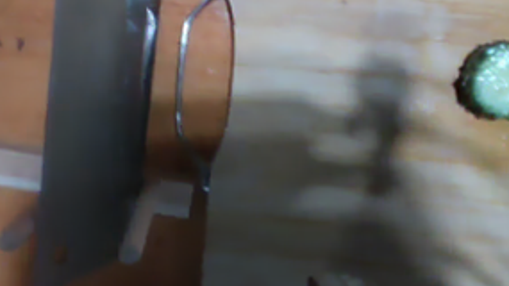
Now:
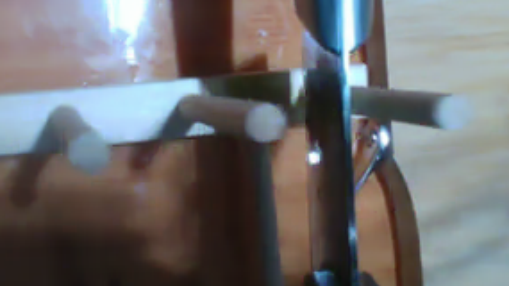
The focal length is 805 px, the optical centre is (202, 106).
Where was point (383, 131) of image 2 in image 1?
out of view
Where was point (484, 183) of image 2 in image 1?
[295, 20]
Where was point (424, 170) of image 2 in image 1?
[249, 3]
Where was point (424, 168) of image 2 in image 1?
[250, 2]
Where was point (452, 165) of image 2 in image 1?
[271, 2]
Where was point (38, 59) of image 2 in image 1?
out of view
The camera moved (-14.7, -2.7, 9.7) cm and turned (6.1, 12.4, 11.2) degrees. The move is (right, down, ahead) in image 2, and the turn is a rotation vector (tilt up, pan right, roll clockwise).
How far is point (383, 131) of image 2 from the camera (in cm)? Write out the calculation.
Match in image 1: out of view, so can't triangulate
Depth ≈ 28.7 cm
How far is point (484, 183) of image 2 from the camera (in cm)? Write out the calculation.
Match in image 1: (295, 20)
Lens distortion: small
Without the rotation = (295, 20) rotated by (-6.1, -12.4, -11.2) degrees = (111, 107)
Parallax in x = 111 - 484 = -373 px
Pixels from centre = 111 - 202 = -91 px
Depth = (focal length * move right - pixels from centre * move ahead) / parallax = (805 * (-14.7) - (-91) * 9.7) / (-373) = (-11833.5 - (-882.7)) / (-373) = -10950.8 / (-373) = 29.4 cm
